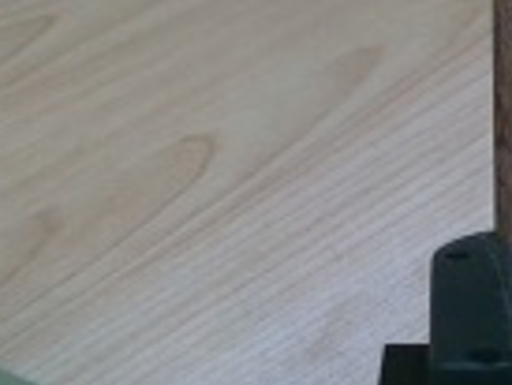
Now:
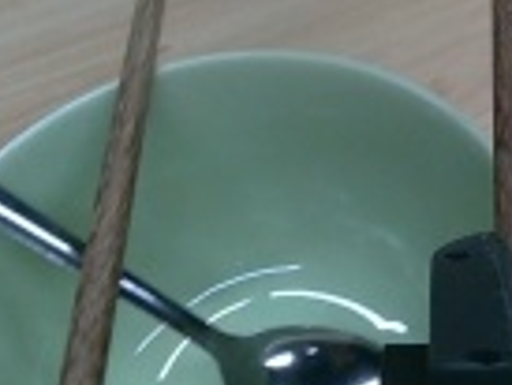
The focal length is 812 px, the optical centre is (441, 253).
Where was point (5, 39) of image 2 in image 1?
out of view
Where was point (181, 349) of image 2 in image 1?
out of view
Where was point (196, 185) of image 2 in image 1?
out of view
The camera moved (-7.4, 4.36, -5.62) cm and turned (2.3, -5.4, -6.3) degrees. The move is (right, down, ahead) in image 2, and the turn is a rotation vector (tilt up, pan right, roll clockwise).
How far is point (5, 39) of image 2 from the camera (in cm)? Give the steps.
Same point in image 1: out of view, so can't triangulate
Depth by eye: about 27.4 cm
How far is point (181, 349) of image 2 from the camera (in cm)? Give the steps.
Same point in image 1: out of view, so can't triangulate
Depth by eye: about 20.2 cm
